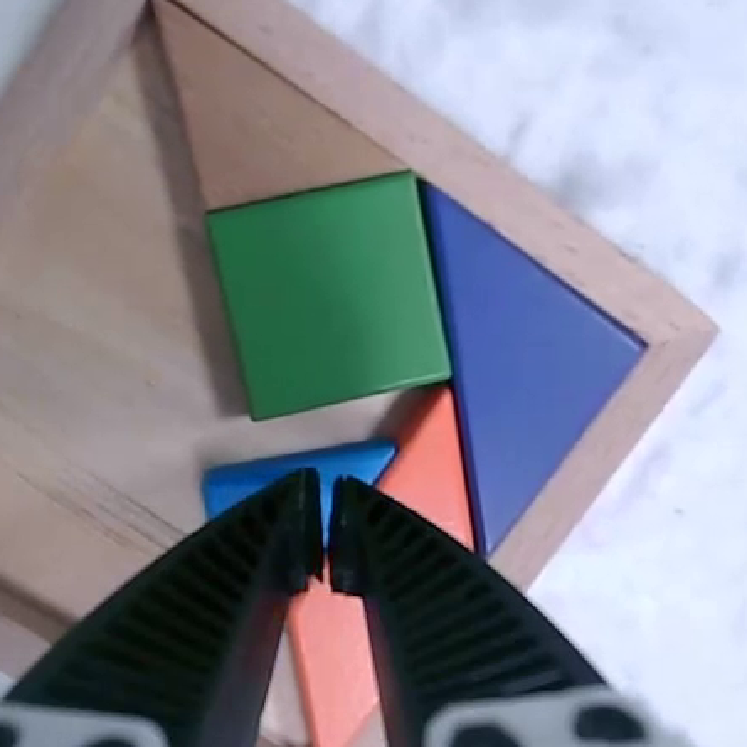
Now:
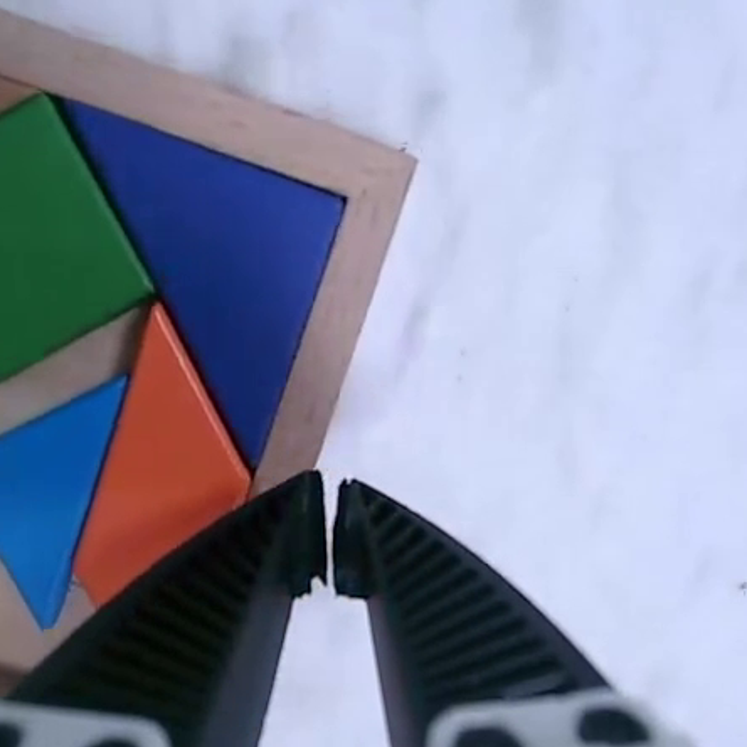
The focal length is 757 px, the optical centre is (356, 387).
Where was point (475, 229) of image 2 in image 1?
[734, 398]
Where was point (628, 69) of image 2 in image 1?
out of view
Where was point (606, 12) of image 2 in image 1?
out of view
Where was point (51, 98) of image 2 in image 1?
[416, 179]
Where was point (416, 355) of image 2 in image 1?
[644, 497]
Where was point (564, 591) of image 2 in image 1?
out of view
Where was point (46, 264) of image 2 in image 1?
[361, 327]
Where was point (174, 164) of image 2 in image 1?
[505, 269]
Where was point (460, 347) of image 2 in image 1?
[686, 500]
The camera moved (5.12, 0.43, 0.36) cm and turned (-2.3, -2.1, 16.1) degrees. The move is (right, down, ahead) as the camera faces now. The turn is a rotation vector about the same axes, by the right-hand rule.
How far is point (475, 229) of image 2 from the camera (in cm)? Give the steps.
In image 1: (734, 398)
Lens distortion: small
With the camera's turn undone = (734, 398) rotated by (2.3, 2.1, -16.1) degrees = (754, 256)
Parallax in x = 754 - 475 = 279 px
Pixels from centre = 754 - 356 = 398 px
Depth = (focal length * move right - pixels from centre * move ahead) / parallax = (757 * 5.12 - 398 * 0.36) / 279 = (3875.84 - 143.28) / 279 = 3732.56 / 279 = 13.4 cm
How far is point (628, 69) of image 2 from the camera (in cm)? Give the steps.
In image 1: out of view, so can't triangulate
Depth by eye ≈ 13.2 cm
